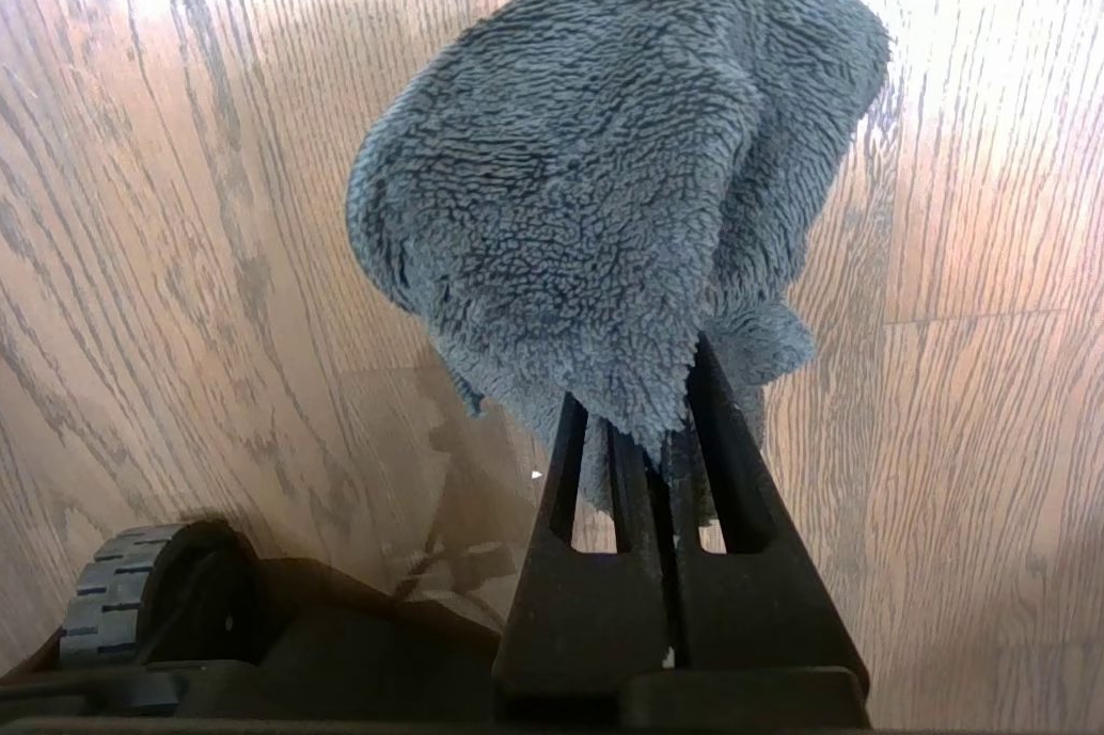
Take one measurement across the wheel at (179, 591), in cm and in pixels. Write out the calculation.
True span: about 13.0 cm
Edge pixels: (73, 596), (257, 588)
Span in pixels = sqrt((257 - 73)^2 + (596 - 588)^2) = 184 px
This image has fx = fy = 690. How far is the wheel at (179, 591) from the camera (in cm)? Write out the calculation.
Distance from the camera = focal length * true span / span in pixels = 690 * 13.0 / 184 = 48.8 cm
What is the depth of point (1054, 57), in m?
0.41
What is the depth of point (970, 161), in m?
0.42
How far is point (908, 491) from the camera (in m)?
0.51
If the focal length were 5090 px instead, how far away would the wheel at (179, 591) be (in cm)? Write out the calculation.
Distance from the camera = focal length * true span / span in pixels = 5090 * 13.0 / 184 = 359.6 cm
